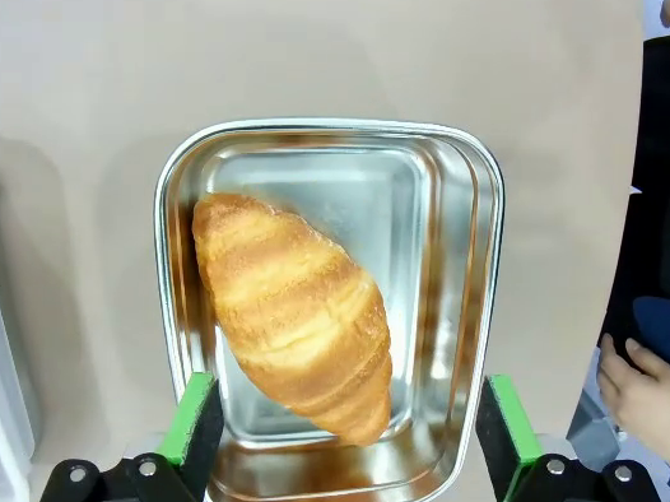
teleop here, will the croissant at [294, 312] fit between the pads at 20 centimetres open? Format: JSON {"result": true}
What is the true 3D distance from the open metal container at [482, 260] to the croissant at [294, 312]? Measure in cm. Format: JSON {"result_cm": 7.9}
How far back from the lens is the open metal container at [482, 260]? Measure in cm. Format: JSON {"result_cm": 18.5}
